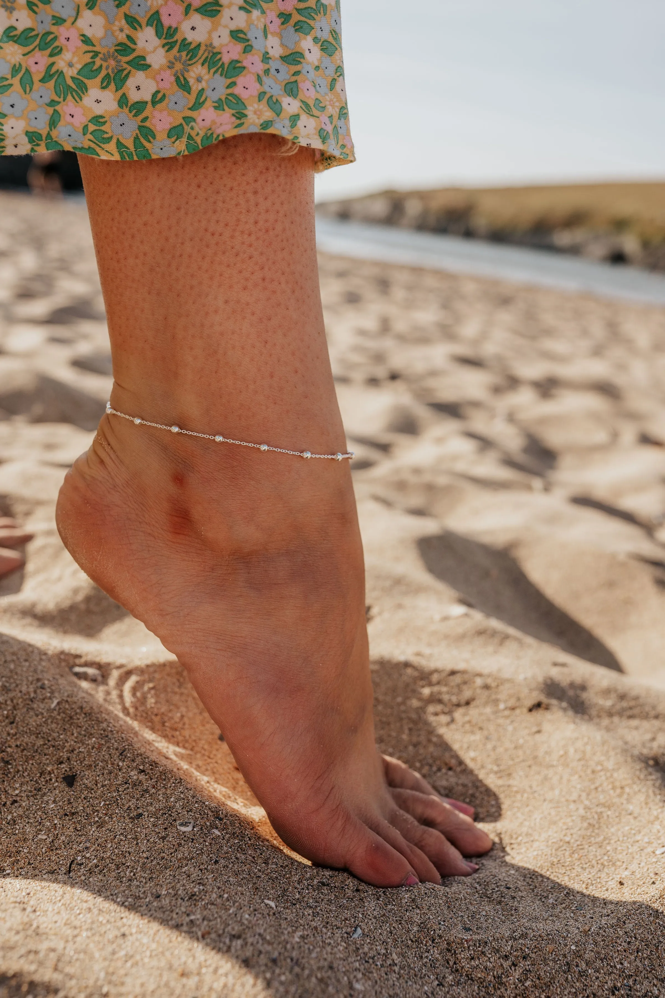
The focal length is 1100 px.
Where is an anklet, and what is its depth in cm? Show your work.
Position in the image: (228, 440)
Edge pixels: (107, 414), (354, 456)
Apparent size = sqrt((354 - 107)^2 + (456 - 414)^2) = 251 px
Actual size: about 9.0 cm
Depth = focal length * actual size / apparent size = 1100 * 9.0 / 251 = 39.4 cm
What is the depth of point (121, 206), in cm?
36.4
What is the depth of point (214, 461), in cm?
38.2
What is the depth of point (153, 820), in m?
0.351
